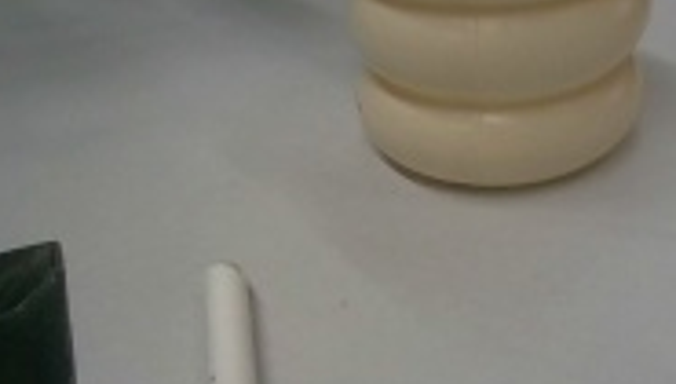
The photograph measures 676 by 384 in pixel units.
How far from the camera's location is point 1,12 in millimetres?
489

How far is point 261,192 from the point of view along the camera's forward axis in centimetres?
29.1

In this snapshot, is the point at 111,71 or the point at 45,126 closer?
the point at 45,126

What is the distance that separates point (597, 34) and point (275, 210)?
12.1cm

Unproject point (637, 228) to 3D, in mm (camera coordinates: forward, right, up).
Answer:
(247, 95, -12)

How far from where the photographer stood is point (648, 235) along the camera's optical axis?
0.24 m

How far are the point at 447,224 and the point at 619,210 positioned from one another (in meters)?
0.06

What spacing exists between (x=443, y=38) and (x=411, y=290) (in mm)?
76

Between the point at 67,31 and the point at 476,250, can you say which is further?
the point at 67,31

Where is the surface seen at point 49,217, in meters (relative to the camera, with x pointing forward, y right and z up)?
(0.295, -0.105, -0.010)

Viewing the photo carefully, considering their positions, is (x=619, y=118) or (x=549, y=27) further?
(x=619, y=118)

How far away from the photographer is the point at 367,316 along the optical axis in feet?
0.75

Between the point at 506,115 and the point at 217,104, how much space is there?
0.489 ft

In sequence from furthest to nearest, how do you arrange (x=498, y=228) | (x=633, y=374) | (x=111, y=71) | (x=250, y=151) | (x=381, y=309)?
(x=111, y=71)
(x=250, y=151)
(x=498, y=228)
(x=381, y=309)
(x=633, y=374)

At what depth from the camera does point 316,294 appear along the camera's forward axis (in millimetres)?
241

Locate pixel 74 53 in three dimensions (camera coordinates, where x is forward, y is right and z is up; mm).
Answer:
(421, -135, 71)

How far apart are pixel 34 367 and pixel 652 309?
182 millimetres

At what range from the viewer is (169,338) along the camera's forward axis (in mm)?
233

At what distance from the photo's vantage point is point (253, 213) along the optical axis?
0.918 feet

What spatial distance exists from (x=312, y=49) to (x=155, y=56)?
0.08 metres

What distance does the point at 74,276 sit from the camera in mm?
264

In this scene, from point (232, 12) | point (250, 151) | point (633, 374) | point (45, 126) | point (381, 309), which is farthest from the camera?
point (232, 12)

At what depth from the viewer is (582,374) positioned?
201mm
